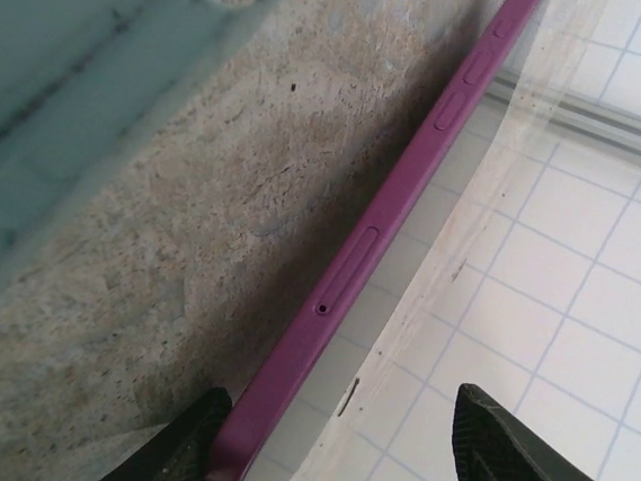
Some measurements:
Give the horizontal offset in the image from the fingertips to the phone near (348, 288). Measure in millimetres. Just the number. Count right as positive. 1
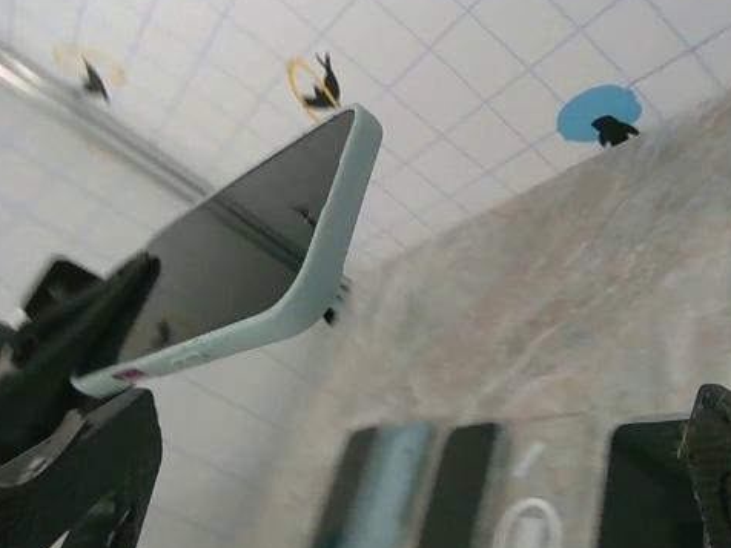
Give the horizontal offset in the image from the fingertips to the phone case near (353, 192). Measure in millimetres. Just the number. Positive means right. -18
